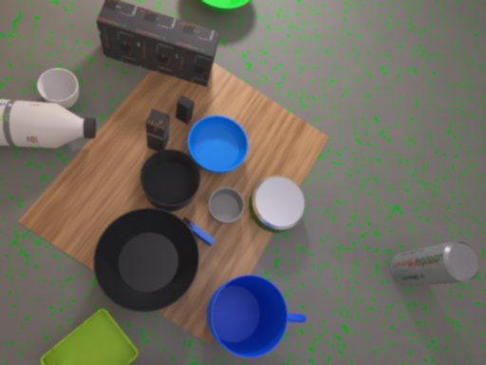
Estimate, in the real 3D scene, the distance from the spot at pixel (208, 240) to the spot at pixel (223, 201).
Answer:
68 millimeters
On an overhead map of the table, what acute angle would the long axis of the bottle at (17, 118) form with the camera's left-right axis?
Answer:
1 deg
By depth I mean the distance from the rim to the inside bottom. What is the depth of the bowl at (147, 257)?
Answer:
44 millimeters
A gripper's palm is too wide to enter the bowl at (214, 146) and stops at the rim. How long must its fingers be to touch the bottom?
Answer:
22 millimeters
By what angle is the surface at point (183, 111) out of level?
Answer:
90 deg
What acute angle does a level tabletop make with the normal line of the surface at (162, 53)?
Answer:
0 deg
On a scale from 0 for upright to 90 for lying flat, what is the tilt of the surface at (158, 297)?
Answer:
36 deg
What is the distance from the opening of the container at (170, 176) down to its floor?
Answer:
43 millimeters
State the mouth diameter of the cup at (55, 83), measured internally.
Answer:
52 millimeters
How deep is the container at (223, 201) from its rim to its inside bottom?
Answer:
21 millimeters
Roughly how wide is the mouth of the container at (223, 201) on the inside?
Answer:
51 millimeters
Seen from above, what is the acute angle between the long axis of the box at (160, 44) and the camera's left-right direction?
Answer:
12 deg
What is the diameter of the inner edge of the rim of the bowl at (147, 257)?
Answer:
134 millimeters
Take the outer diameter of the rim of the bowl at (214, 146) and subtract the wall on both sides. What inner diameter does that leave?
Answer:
90 millimeters
